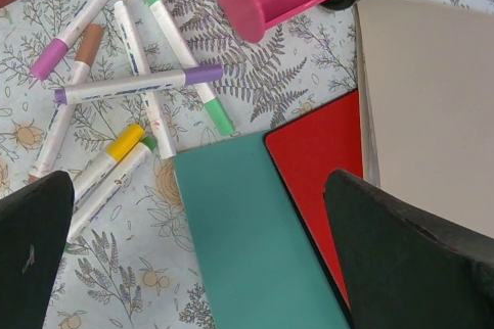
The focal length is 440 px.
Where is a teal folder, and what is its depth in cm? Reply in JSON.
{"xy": [281, 325], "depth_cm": 34.5}
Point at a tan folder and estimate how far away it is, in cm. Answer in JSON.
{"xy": [493, 150], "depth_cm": 39.6}
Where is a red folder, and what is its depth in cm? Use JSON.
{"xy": [315, 145], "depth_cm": 36.6}
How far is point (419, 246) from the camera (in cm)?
8.5
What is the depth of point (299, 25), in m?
0.385
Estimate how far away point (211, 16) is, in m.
0.360
